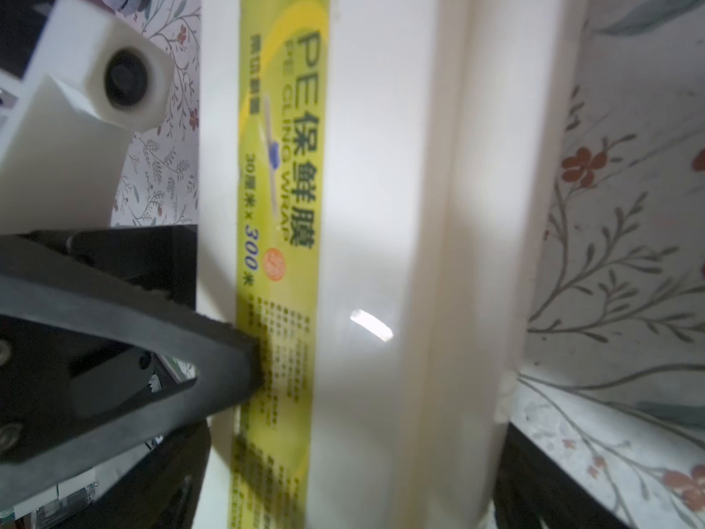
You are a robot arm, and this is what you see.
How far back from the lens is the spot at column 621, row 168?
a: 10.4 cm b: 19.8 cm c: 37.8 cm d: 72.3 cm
a
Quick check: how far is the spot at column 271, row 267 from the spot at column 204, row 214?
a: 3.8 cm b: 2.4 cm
a
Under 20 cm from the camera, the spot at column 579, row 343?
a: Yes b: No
a
